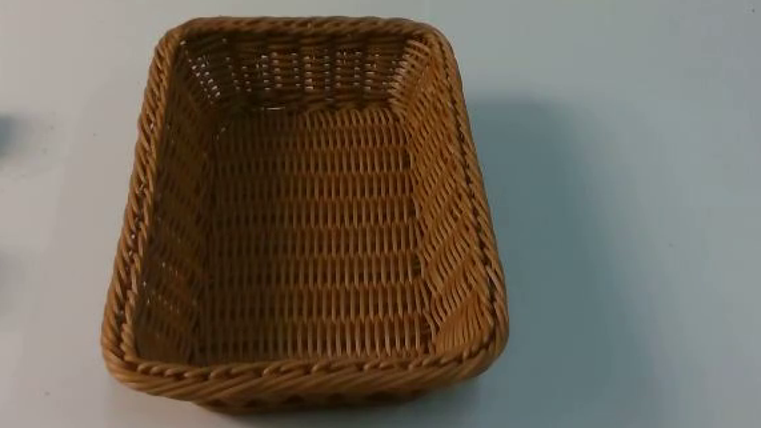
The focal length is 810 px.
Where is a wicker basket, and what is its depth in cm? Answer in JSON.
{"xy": [305, 262], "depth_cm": 49.5}
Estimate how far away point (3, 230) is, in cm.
51.2
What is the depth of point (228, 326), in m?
0.463
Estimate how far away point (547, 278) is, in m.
0.500
